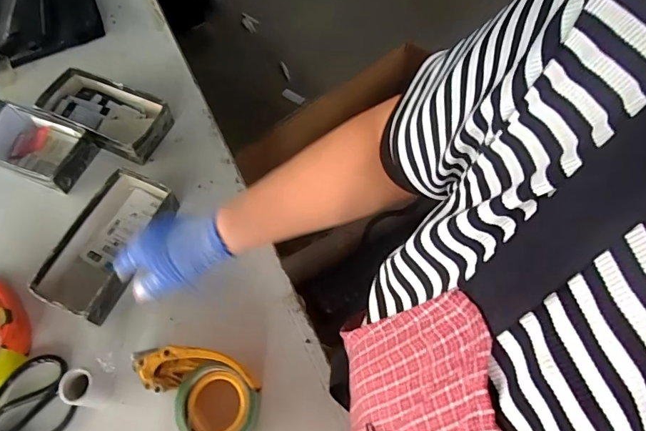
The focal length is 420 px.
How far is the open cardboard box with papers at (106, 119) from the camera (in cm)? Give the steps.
Edge pixels: (54, 80), (162, 140)
Physical span ≈ 22.1 cm
Apparent span = sqrt((162 - 54)^2 + (140 - 80)^2) = 124 px
Depth = focal length * physical span / apparent span = 420 * 22.1 / 124 = 74.9 cm
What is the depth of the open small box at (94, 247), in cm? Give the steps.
Edge pixels: (148, 178), (61, 308)
Physical span ≈ 23.2 cm
Apparent span = sqrt((148 - 61)^2 + (308 - 178)^2) = 156 px
Depth = focal length * physical span / apparent span = 420 * 23.2 / 156 = 62.5 cm
